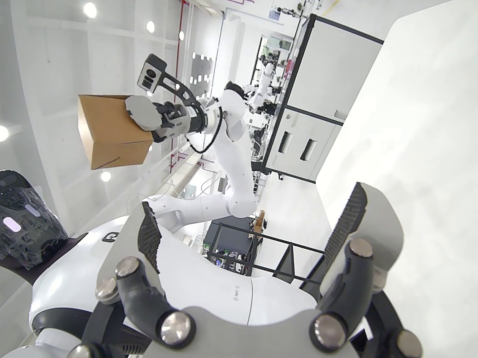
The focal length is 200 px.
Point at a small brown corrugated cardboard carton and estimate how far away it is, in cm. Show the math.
Position in the image: (112, 139)
Opposite edges: (111, 95), (119, 166)
Span in the image = sqrt((119 - 111)^2 + (166 - 95)^2) = 71 px
True span ≈ 10.8 cm
Depth = focal length * true span / span in the image = 200 * 10.8 / 71 = 30.4 cm
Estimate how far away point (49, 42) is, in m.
2.961
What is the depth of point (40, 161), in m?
3.438
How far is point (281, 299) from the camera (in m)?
0.491
